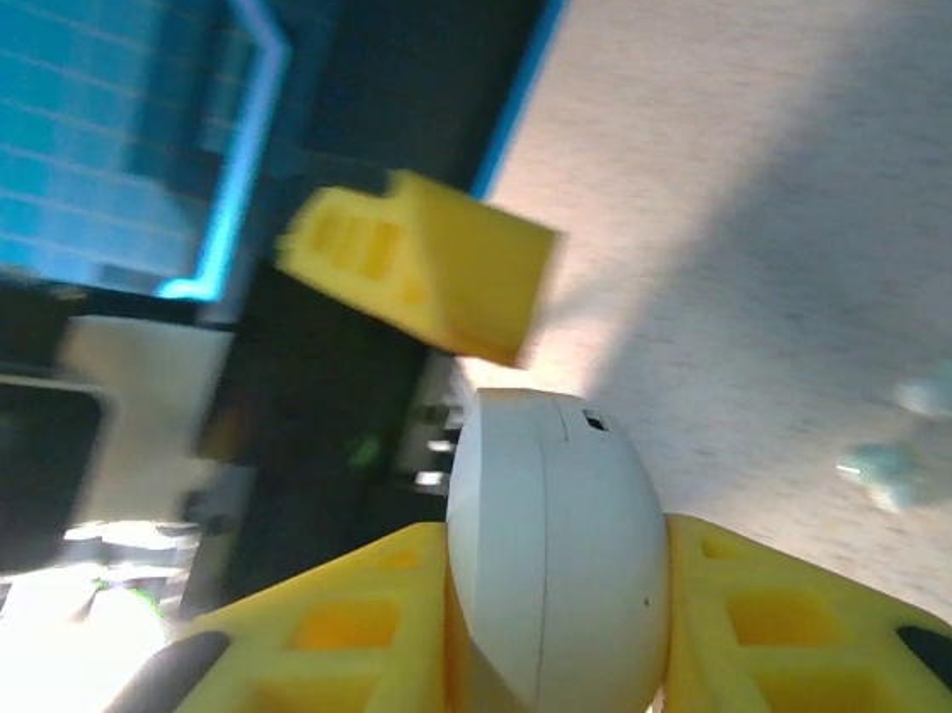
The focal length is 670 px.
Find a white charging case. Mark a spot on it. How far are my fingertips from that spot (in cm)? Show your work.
Where the fingertips would meet: at (557, 558), depth ≈ 9.3 cm
White charging case: at (554, 513), depth ≈ 7.4 cm
Forward = object depth - fingertip depth = 7.4 - 9.3 = -1.9 cm
Right of the fingertips ≈ -0.1 cm
Down from the fingertips ≈ -1.2 cm
Straight-line distance = √(forward² + right² + down²) = √((-1.9)² + (-0.1)² + (-1.2)²) = 2.2 cm
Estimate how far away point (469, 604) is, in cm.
6.9
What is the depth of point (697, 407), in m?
0.324
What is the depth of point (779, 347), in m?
0.289
